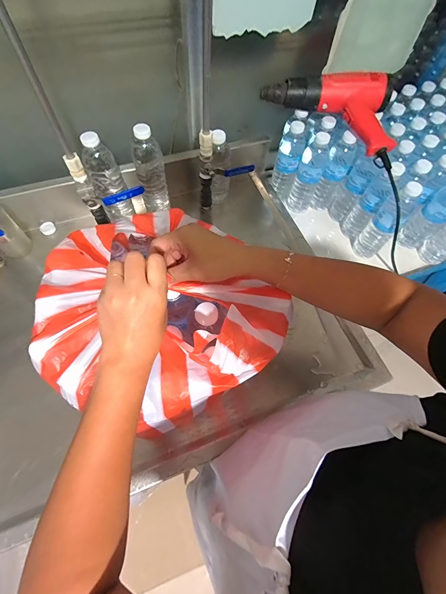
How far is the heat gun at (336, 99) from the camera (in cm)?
59.3
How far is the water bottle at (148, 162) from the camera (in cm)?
59.6
